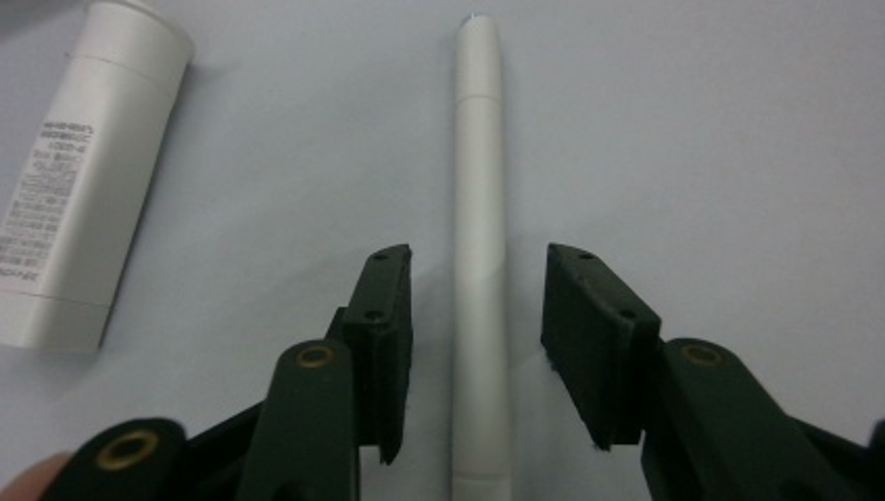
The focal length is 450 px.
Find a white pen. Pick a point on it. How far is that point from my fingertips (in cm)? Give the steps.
Where the fingertips would meet: at (480, 281), depth ≈ 11.4 cm
White pen: at (481, 401), depth ≈ 10.0 cm
Forward = object depth − fingertip depth = 10.0 − 11.4 = -1.4 cm
Right of the fingertips ≈ -0.1 cm
Down from the fingertips ≈ 2.6 cm
Distance = √(forward² + right² + down²) = √((-1.4)² + (-0.1)² + 2.6²) = 3.0 cm
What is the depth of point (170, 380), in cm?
11.2
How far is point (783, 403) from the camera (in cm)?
10.6
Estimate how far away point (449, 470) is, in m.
0.105
